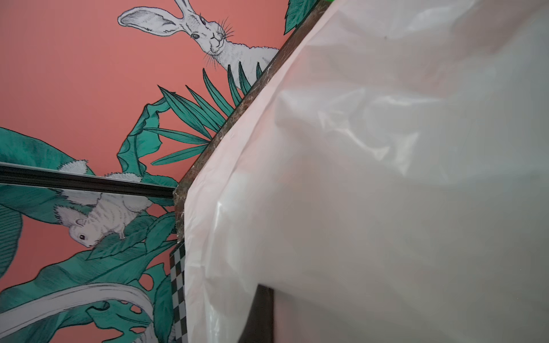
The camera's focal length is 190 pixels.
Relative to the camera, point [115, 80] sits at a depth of 0.433 m.
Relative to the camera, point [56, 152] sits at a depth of 0.500 m.
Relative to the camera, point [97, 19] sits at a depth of 0.355 m.
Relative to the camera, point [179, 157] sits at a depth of 0.658 m.
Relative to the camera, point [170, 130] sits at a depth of 0.571 m.
